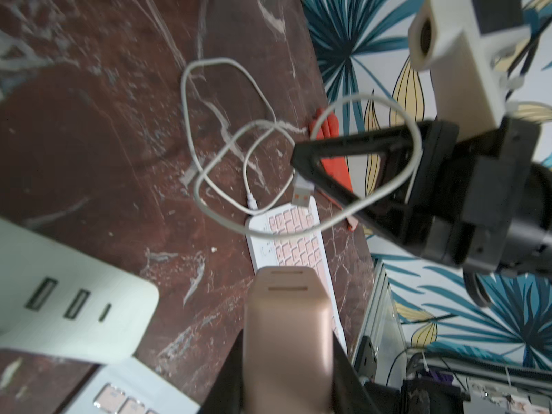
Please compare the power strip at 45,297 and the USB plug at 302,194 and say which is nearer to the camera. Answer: The power strip
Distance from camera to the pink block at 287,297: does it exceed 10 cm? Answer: No
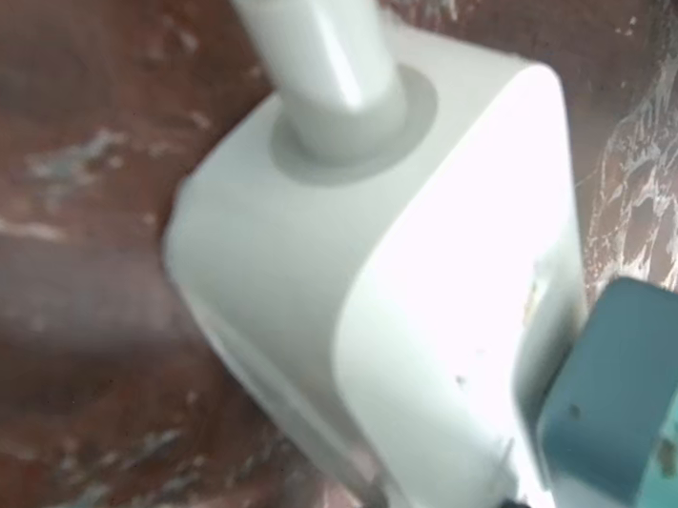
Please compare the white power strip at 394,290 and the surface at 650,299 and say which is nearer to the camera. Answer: The white power strip at 394,290
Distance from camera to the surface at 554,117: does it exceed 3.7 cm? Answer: Yes
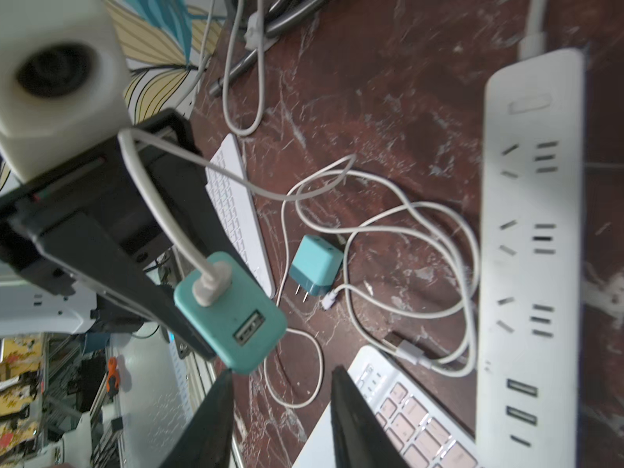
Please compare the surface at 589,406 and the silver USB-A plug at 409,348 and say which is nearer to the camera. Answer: The surface at 589,406
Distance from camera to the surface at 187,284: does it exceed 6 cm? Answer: Yes
